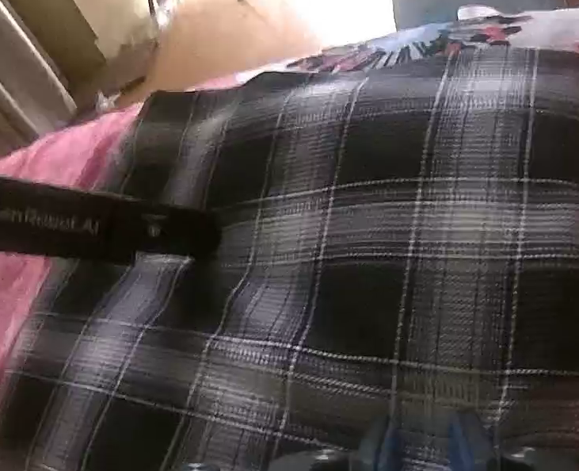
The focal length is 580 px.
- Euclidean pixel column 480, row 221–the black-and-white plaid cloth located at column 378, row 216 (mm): 33
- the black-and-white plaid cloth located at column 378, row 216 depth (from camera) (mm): 181
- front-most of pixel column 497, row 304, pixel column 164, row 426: pixel column 497, row 304
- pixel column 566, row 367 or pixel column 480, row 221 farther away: pixel column 480, row 221
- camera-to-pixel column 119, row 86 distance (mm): 1691
